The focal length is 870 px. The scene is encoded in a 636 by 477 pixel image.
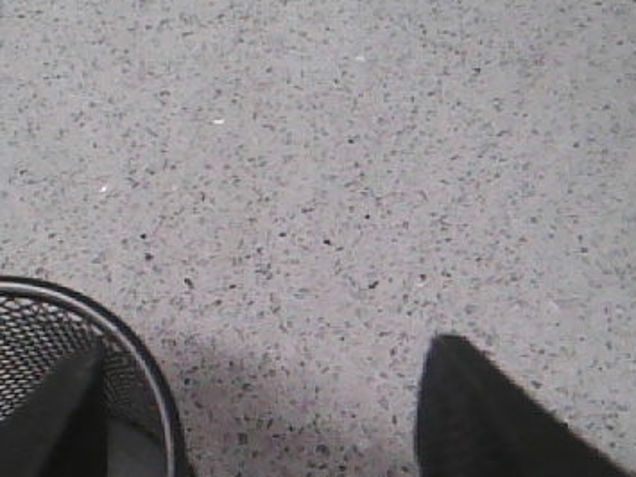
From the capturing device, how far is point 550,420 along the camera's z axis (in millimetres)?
94

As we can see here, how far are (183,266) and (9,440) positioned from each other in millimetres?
215

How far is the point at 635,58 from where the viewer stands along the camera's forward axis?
34.9 cm

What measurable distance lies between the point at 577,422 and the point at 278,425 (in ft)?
0.30

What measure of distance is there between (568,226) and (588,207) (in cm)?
1.1

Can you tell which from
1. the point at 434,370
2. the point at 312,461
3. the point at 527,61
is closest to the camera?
the point at 434,370

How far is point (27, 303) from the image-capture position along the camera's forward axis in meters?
0.20

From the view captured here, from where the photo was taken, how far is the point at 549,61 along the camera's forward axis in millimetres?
347

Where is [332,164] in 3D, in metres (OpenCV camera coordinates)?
(0.005, -0.028, 0.324)

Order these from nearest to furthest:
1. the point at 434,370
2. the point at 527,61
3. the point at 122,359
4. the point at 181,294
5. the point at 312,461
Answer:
the point at 434,370, the point at 122,359, the point at 312,461, the point at 181,294, the point at 527,61

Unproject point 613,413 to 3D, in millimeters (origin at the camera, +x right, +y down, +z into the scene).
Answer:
(91, 53, 284)

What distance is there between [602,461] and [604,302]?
22.5 centimetres

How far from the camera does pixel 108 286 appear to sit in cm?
29.9

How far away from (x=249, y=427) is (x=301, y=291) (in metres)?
0.05

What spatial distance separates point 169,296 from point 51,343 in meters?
0.08

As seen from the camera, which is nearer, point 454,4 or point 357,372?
point 357,372

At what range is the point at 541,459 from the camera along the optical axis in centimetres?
8.5

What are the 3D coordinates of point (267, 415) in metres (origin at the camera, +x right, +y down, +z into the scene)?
(-0.016, 0.055, 0.281)

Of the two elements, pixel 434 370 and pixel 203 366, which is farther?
pixel 203 366

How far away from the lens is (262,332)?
0.962 feet

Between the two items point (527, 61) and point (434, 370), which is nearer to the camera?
point (434, 370)

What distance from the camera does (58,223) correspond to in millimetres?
310

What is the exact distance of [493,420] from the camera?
9.2 cm
